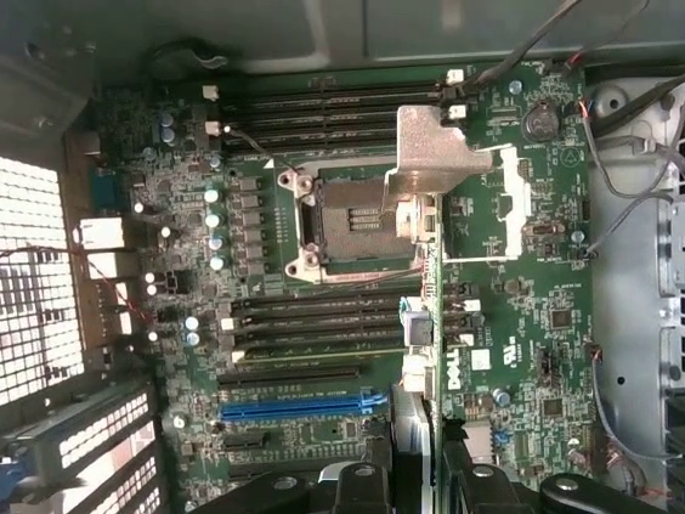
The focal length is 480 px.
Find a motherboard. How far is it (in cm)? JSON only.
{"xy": [304, 286], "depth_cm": 30.2}
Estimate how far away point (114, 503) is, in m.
0.253
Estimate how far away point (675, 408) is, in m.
0.263
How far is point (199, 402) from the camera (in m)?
0.309
